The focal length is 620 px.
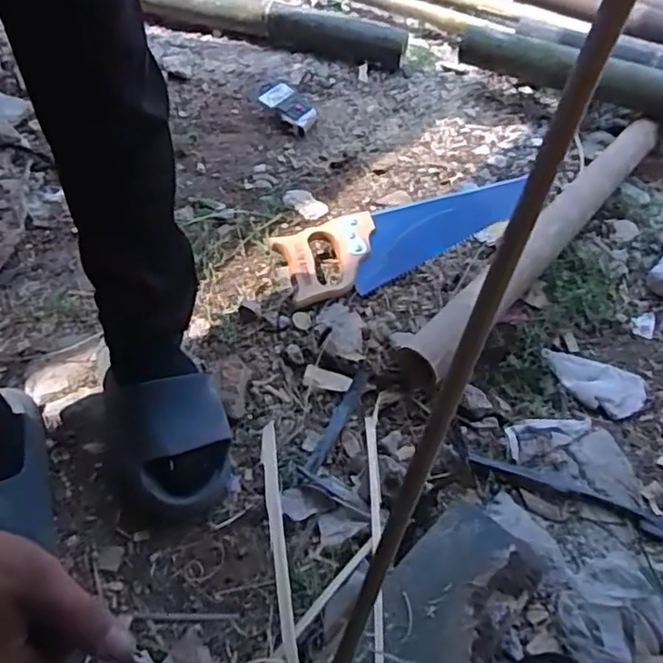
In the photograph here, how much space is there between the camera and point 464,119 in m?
1.28

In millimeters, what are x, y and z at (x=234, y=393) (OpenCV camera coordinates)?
(-121, 78, 772)

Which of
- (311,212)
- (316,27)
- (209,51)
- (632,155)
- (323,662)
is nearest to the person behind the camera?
(323,662)

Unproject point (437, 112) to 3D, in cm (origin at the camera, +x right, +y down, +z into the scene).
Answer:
(22.1, -45.8, 129.1)

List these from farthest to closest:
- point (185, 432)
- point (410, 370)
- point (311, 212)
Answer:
1. point (311, 212)
2. point (410, 370)
3. point (185, 432)

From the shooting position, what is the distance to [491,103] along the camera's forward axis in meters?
1.34

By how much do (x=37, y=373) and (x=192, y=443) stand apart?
0.789 ft

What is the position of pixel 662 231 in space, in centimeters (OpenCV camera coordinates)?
(56.9, -17.3, 106.2)

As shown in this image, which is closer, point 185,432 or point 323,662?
point 323,662

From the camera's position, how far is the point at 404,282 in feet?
3.04

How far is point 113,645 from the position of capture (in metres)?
0.34

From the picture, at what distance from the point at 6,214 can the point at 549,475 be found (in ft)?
2.89

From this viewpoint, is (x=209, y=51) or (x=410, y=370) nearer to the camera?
(x=410, y=370)

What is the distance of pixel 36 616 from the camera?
0.34m

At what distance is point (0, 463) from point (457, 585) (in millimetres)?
448

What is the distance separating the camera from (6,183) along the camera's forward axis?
1.04 metres

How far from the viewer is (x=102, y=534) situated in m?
0.65

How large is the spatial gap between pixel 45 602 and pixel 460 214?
2.804ft

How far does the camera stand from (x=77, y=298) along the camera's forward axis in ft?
2.83

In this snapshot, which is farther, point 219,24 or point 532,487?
point 219,24

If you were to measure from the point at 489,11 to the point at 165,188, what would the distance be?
1233mm

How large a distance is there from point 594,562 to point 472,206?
1.970 ft

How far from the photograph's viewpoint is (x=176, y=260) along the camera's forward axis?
0.69m
